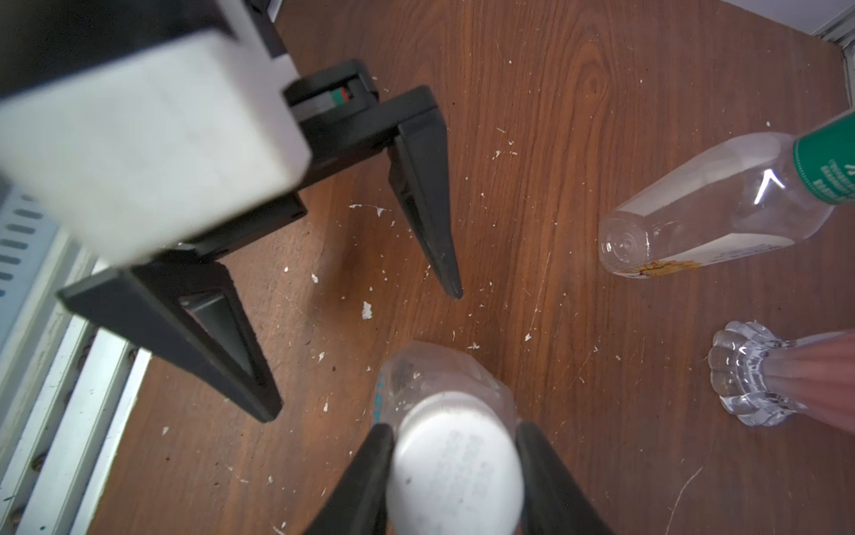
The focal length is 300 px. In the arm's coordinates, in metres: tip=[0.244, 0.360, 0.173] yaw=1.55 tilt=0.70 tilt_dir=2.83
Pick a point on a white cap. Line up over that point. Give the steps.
White cap: at (455, 472)
Where the gripper would land: (444, 440)
Offset right in the picture: about 0.000 m
Offset up in the picture: about -0.004 m
Picture right, in the arm's axes = (cos(yaw), sin(yaw)) = (cos(1.55), sin(1.55)) = (0.021, 1.000)
Picture up, in the arm's axes = (-sin(yaw), cos(yaw)) = (-1.000, 0.021)
Move = offset right * picture right + offset up * picture up = 0.000 * (0.021, 1.000) + (-0.004) * (-1.000, 0.021) = (0.004, 0.000) m
New position = tip + move = (0.244, 0.360) + (0.004, 0.000) = (0.248, 0.360) m
Length of the move = sqrt(0.004^2 + 0.000^2) = 0.004 m
Already lined up (within 0.02 m)? 0.004 < 0.02, so yes
